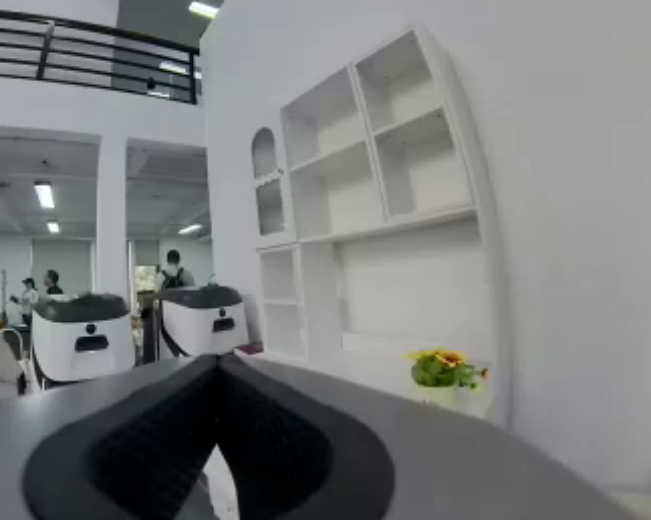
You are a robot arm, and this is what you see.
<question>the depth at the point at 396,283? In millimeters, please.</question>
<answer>Roughly 1363 millimeters.</answer>
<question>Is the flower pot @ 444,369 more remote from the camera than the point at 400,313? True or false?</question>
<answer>False.</answer>
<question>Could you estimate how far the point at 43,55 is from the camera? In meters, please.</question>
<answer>Roughly 1.509 meters.</answer>
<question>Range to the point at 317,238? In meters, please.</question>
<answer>Roughly 1.255 meters.</answer>
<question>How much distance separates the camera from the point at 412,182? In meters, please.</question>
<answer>Roughly 1.238 meters.</answer>
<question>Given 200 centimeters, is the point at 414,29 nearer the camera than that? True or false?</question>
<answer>True.</answer>
